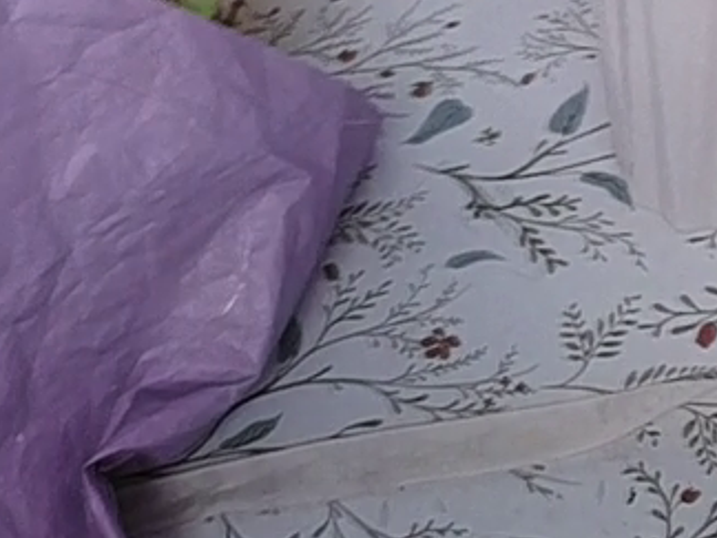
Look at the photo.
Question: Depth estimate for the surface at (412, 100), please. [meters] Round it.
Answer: Maybe 0.36 m.

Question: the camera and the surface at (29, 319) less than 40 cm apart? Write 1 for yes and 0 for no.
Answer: 1

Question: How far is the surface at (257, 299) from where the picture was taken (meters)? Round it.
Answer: 0.29 m, roughly.

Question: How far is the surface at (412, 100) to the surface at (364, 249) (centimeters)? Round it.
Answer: About 8 cm apart.

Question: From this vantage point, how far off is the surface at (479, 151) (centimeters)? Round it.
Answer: Its depth is about 33 cm.

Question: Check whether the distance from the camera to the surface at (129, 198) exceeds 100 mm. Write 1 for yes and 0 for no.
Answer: 1

